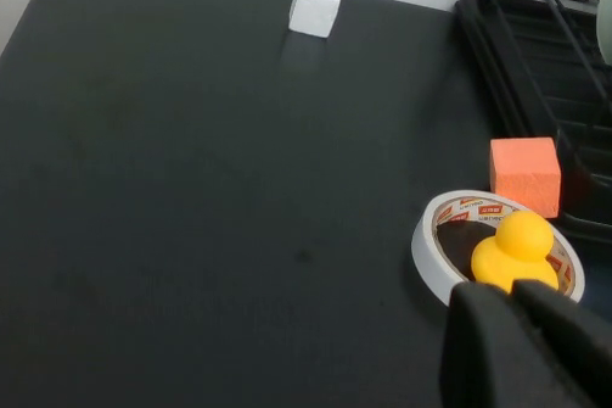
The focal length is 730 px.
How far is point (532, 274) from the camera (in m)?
0.417
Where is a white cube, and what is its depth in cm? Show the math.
Pixel: (315, 0)
Edge pixels: (292, 2), (337, 13)
Size in the image = √((337 − 292)² + (13 − 2)²) = 46 px
True size ≈ 3.7 cm
Distance from the camera = focal length × true size / size in the image = 730 × 3.7 / 46 = 58.7 cm
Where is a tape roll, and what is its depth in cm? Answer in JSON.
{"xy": [456, 206], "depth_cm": 46.0}
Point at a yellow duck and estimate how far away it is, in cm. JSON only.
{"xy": [507, 256], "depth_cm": 42.1}
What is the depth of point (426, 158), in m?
0.508
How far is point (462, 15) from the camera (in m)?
0.684
